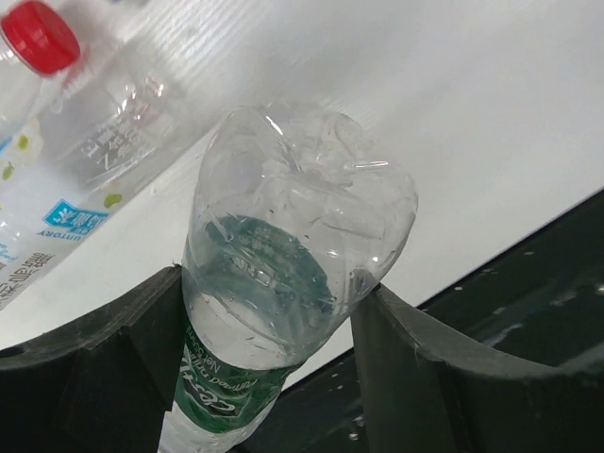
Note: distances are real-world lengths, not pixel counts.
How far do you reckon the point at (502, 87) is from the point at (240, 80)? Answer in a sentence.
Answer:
Taking depth into account, the point at (502, 87) and the point at (240, 80) are 16.3 centimetres apart.
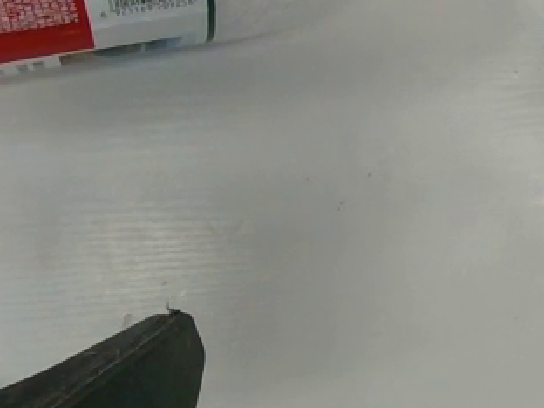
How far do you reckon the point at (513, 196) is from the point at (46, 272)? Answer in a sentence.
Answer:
Taking depth into account, the point at (513, 196) and the point at (46, 272) are 20.6 centimetres apart.
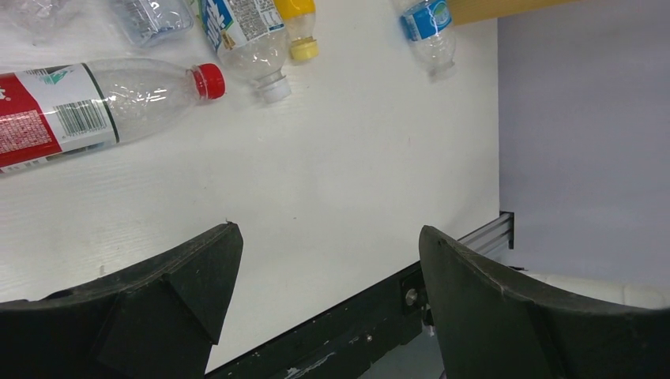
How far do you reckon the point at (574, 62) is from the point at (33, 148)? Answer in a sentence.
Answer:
Taking depth into account, the point at (574, 62) and the point at (33, 148) are 81.5 centimetres apart.
